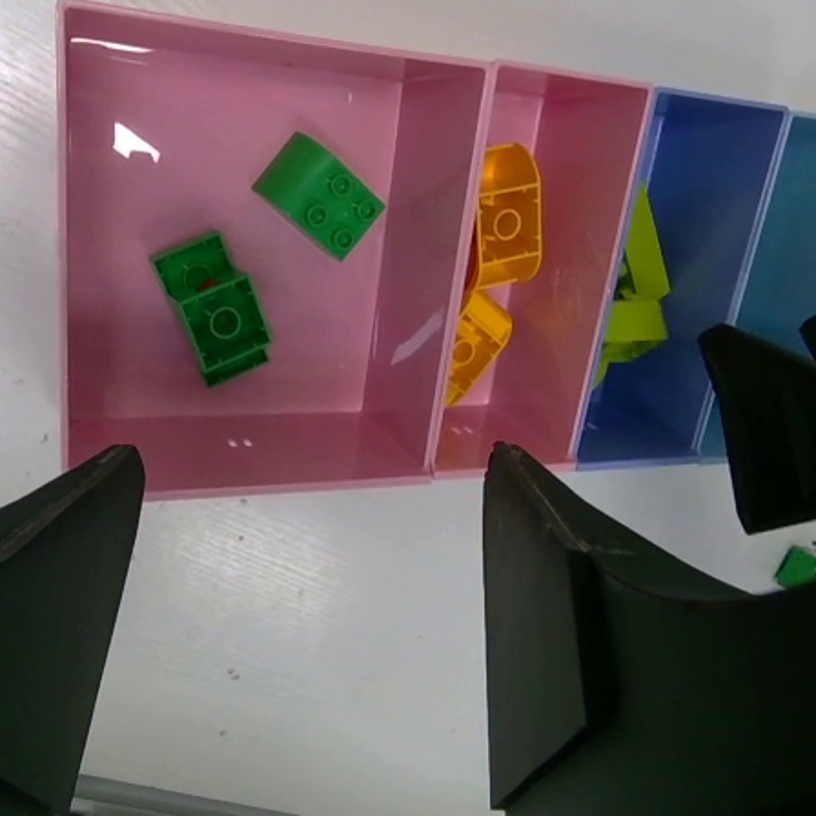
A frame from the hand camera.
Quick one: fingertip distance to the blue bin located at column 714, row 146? about 30.2 cm
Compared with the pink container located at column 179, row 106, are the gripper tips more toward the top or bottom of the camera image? bottom
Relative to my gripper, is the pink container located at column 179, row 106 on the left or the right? left
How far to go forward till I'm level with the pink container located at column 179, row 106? about 19.1 cm
